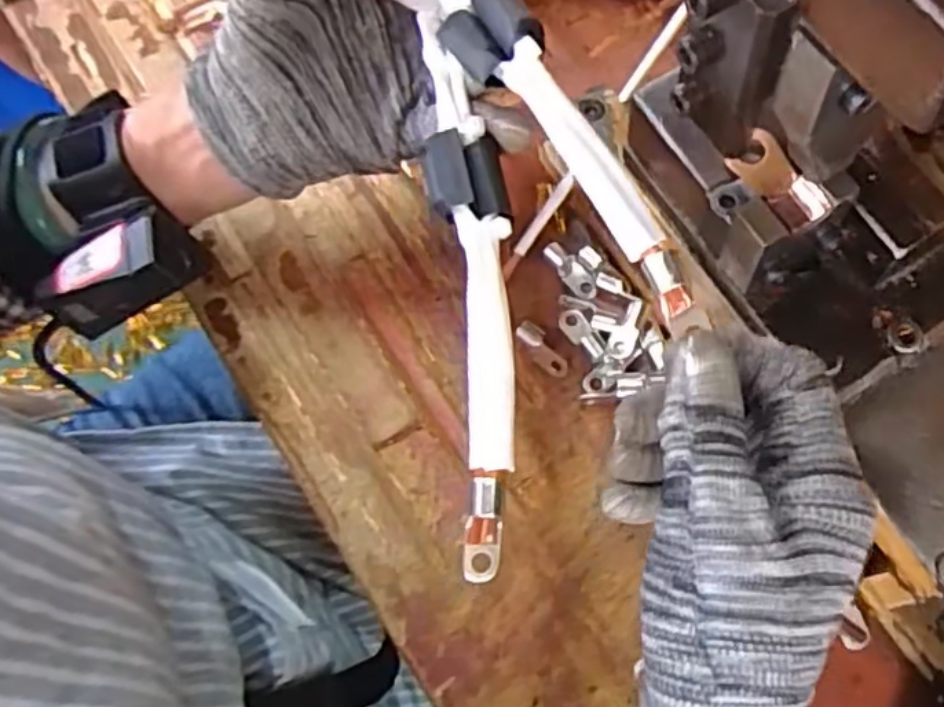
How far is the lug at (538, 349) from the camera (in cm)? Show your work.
Opposite edges: (520, 323), (564, 377)
Physical size ≈ 3.4 cm
Apparent size = sqrt((564 - 520)^2 + (377 - 323)^2) = 70 px
Focal length ≈ 810 px
Distance = focal length * physical size / apparent size = 810 * 3.4 / 70 = 39.3 cm
